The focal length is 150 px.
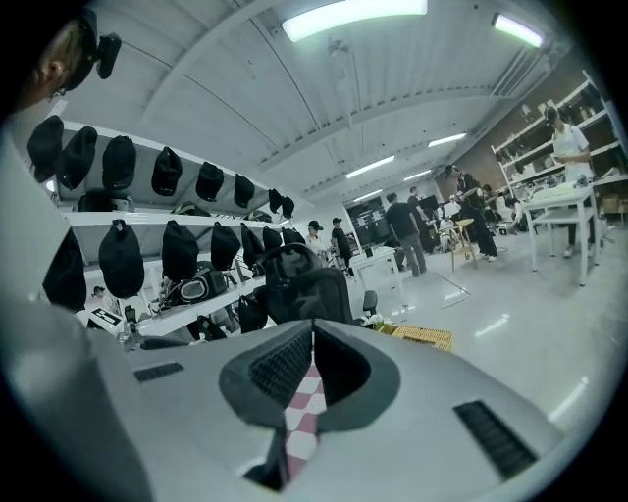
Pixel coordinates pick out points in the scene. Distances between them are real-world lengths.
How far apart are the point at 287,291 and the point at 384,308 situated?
1.810m

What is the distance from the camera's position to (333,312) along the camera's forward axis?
2.103 feet

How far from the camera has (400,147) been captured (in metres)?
3.030

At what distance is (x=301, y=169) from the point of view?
9.763ft

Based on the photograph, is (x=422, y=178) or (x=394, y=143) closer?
(x=394, y=143)

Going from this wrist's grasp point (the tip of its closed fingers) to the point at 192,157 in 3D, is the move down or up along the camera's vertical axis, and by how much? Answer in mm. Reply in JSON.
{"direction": "up", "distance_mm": 598}

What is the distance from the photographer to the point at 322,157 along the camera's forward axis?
2768mm

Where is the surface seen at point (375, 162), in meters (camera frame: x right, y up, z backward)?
(1.373, 1.937, -2.872)

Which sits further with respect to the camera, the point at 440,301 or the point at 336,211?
the point at 336,211

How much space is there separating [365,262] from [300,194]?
3.031 meters

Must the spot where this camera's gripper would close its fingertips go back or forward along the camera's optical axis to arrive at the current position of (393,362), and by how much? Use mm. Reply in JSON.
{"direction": "back", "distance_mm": 58}

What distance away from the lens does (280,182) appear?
313.7cm

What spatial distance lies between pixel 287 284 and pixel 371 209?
4.327 metres

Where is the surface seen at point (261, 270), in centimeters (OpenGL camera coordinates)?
(-57.1, -23.1, -155.9)

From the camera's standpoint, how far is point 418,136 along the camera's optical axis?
2.616m

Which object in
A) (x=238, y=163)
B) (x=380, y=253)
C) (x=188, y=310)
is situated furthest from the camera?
(x=238, y=163)

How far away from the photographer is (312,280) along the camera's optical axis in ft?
1.952

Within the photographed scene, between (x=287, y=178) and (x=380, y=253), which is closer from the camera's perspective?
(x=380, y=253)

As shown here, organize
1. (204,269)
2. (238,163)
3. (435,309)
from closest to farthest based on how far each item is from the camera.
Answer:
(204,269)
(435,309)
(238,163)

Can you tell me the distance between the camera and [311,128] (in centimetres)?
192.3

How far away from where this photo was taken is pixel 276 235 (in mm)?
1108

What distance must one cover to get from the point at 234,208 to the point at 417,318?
94.47 inches

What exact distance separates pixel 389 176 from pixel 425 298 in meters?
3.732

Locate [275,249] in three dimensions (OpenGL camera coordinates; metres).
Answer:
(-0.165, -0.002, -0.622)

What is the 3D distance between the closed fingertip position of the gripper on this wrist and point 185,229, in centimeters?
63.3

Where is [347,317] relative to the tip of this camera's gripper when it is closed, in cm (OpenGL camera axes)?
(16.2, -25.5, -51.7)

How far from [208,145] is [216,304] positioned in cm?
207.8
